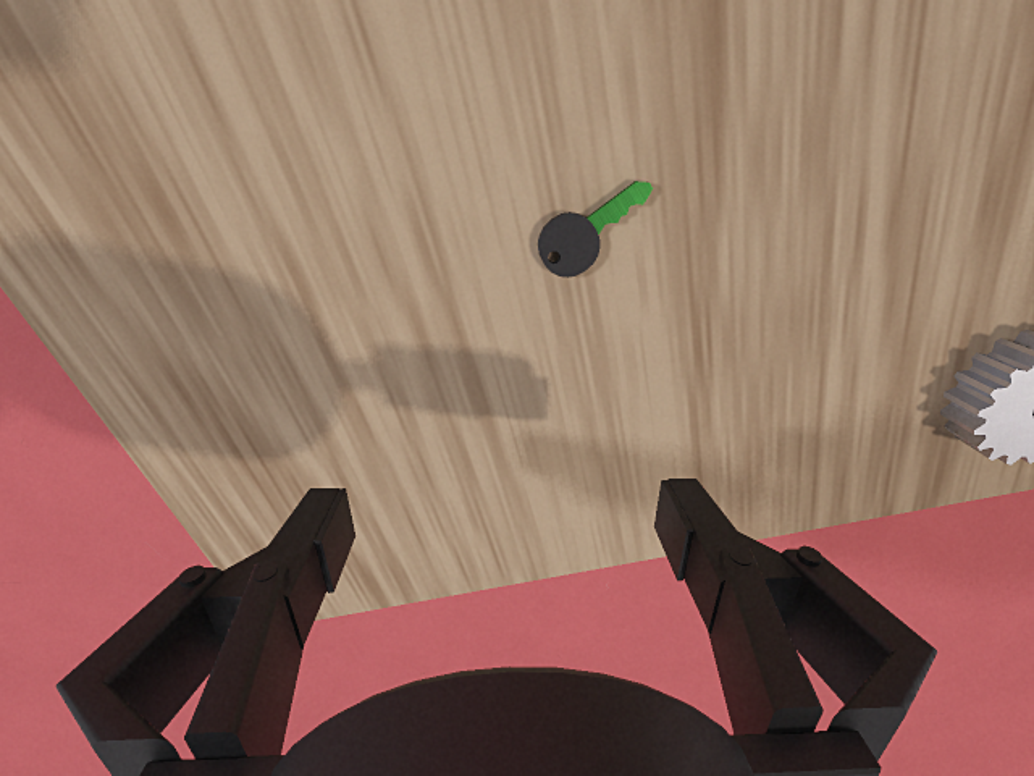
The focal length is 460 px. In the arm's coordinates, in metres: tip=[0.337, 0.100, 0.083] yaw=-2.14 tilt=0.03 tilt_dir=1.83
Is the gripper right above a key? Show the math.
Key: at (585, 231)
Where the gripper would land: (506, 416)
Error right in the picture ≈ 0.027 m
Error up in the picture ≈ 0.068 m
Picture right, in the arm's axes = (cos(yaw), sin(yaw)) = (cos(-2.14), sin(-2.14)) = (-0.539, -0.842)
Picture up, in the arm's axes = (-sin(yaw), cos(yaw)) = (0.842, -0.539)
Move = error right × picture right + error up × picture up = 0.027 × (-0.539, -0.842) + 0.068 × (0.842, -0.539) = (0.043, -0.059) m
Target = tip + move = (0.337, 0.100) + (0.043, -0.059) = (0.380, 0.041) m
Length of the move = √(0.043² + (-0.059)²) = 0.073 m
Lined up (within 0.02 m)? 0.073 ≥ 0.02, so no
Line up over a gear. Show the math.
Gear: at (996, 401)
Where the gripper would land: (506, 416)
Error right in the picture ≈ 0.171 m
Error up in the picture ≈ 0.012 m
Picture right, in the arm's axes = (cos(yaw), sin(yaw)) = (cos(-2.14), sin(-2.14)) = (-0.539, -0.842)
Picture up, in the arm's axes = (-sin(yaw), cos(yaw)) = (0.842, -0.539)
Move = error right × picture right + error up × picture up = 0.171 × (-0.539, -0.842) + 0.012 × (0.842, -0.539) = (-0.082, -0.150) m
Target = tip + move = (0.337, 0.100) + (-0.082, -0.150) = (0.255, -0.050) m
Length of the move = √((-0.082)² + (-0.150)²) = 0.171 m
Lined up to begin with (within 0.02 m)? 0.171 ≥ 0.02, so no
